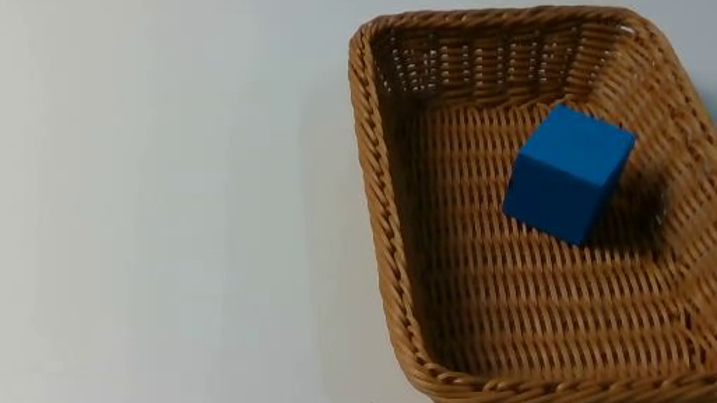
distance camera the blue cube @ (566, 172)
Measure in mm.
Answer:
473
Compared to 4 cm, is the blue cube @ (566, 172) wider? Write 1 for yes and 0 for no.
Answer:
1
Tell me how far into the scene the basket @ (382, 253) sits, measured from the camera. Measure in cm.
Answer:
43.9
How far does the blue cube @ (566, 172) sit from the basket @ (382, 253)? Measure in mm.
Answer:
119
